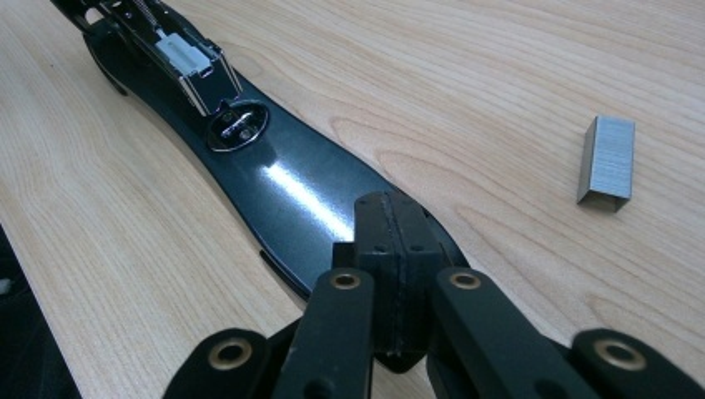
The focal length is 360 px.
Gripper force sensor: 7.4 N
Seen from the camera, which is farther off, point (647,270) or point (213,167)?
point (213,167)
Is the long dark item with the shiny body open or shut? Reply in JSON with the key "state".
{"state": "open"}
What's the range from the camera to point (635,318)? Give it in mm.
107
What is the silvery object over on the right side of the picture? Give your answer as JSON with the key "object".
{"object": "strip of staples"}
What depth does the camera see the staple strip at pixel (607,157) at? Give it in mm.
125
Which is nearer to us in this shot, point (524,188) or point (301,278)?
point (301,278)
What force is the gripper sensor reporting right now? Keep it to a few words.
7.4 N
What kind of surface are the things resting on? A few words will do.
A light wood-grain tabletop
